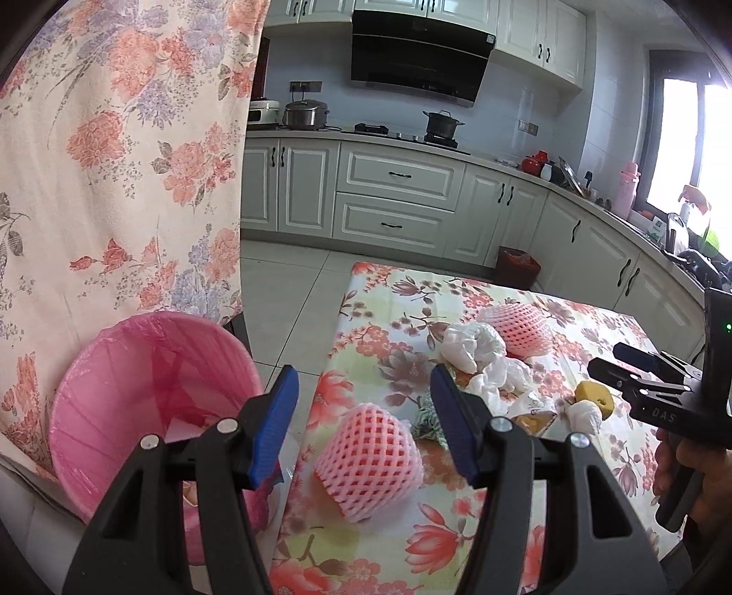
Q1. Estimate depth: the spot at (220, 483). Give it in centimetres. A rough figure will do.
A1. 5 cm.

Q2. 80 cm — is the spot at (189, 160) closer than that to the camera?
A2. Yes.

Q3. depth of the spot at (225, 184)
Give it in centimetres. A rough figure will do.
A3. 50 cm.

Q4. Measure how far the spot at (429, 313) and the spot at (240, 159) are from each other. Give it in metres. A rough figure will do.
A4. 0.51 m.

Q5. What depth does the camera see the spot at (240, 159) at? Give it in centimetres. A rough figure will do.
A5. 52 cm.

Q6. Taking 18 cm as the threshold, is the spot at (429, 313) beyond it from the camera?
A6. Yes.

